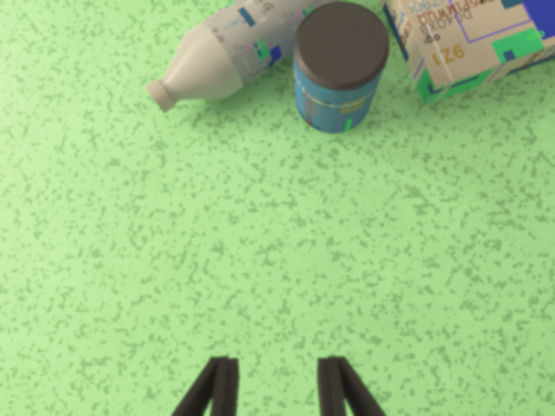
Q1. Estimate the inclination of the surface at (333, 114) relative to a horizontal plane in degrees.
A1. 90°

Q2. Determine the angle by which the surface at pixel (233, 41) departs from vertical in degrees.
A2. 69°

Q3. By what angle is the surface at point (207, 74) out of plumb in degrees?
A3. 42°

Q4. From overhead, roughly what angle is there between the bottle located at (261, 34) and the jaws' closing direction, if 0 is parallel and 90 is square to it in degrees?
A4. 34°

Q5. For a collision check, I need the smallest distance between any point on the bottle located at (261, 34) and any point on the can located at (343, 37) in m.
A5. 0.015 m

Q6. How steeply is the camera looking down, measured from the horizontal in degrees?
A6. 80°

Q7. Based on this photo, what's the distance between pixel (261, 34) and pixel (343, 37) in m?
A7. 0.088 m

